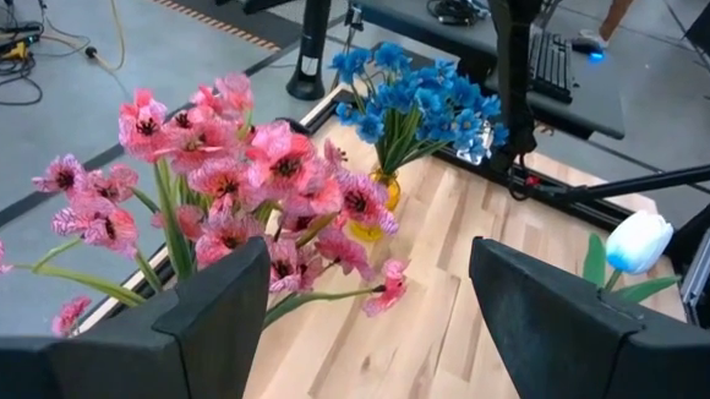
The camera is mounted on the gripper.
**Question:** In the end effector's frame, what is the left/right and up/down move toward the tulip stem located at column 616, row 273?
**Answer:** Right 20.3 cm / down 11.1 cm.

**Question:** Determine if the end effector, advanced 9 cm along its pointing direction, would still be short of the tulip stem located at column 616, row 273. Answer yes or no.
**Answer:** Yes.

